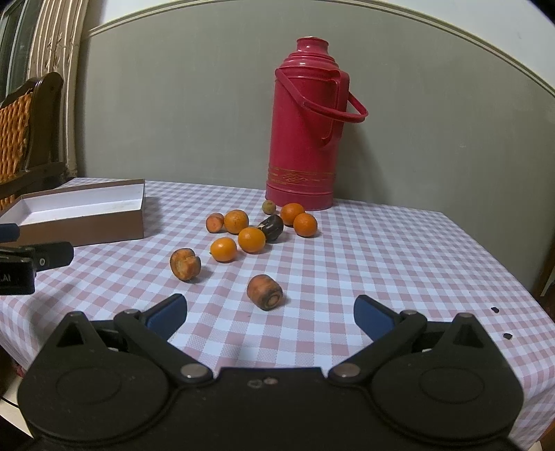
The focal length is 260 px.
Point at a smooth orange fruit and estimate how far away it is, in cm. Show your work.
Location: (251, 238)
Endpoints: (251, 227), (251, 253)
Apparent size = 253 − 227 = 26 px
True size ≈ 3.4 cm
Distance = focal length × true size / apparent size = 260 × 3.4 / 26 = 34.0 cm
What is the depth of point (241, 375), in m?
0.06
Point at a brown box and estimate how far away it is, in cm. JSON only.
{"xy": [83, 204], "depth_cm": 45.6}
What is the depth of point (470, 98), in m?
0.47
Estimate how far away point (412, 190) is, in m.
0.61
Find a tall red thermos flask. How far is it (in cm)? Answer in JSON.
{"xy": [316, 121], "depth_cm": 44.5}
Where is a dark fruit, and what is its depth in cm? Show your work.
Location: (272, 226)
Endpoints: (266, 218), (278, 236)
Apparent size = √((278 − 266)² + (236 − 218)²) = 22 px
True size ≈ 3.2 cm
Distance = focal length × true size / apparent size = 260 × 3.2 / 22 = 37.8 cm
